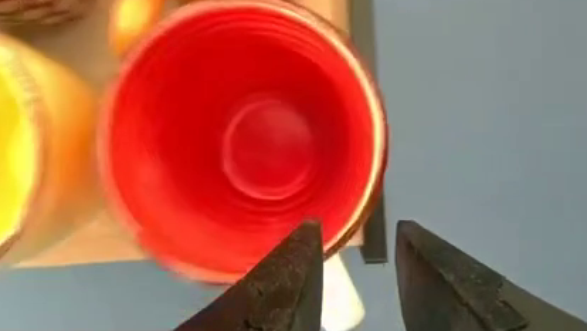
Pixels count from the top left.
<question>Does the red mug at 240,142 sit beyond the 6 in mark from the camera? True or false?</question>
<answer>true</answer>
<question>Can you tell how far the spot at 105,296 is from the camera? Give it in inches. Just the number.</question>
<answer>15.3</answer>
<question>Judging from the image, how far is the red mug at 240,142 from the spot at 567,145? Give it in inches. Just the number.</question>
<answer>12.4</answer>
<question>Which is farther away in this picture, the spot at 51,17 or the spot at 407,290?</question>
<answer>spot at 51,17</answer>
